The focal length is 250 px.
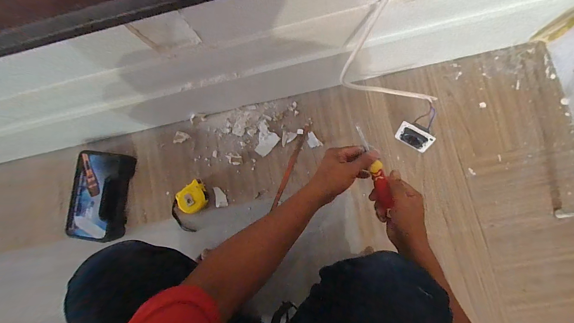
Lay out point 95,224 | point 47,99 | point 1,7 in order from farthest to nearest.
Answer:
point 95,224 → point 47,99 → point 1,7

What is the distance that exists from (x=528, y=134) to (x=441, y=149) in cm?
20.7

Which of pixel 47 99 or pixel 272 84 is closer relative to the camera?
pixel 47 99

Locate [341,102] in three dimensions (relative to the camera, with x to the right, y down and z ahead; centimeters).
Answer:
(15.1, -16.3, 69.7)

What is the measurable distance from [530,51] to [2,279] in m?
1.768

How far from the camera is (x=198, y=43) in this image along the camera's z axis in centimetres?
42.9

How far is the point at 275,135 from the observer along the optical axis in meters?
0.711

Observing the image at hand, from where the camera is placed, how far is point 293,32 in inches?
18.18

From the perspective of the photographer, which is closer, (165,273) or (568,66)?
(165,273)

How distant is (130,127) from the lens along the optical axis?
69.5 cm

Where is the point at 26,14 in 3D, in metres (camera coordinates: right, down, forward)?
(-0.430, -0.242, 0.416)

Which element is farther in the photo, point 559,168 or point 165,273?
point 559,168

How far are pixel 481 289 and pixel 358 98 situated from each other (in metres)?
0.564

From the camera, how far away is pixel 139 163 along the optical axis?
75.9cm

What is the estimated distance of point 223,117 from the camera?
72.6 cm

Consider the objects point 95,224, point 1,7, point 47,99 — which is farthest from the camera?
point 95,224

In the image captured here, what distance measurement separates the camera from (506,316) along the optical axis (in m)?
0.609

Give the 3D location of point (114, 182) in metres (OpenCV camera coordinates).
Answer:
(-0.478, 0.058, 0.700)

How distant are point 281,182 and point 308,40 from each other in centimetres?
36.9

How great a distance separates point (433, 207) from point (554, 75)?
0.449m

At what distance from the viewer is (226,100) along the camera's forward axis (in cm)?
76.8

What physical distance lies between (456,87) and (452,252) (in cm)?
42.9

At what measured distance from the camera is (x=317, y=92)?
70.3 centimetres
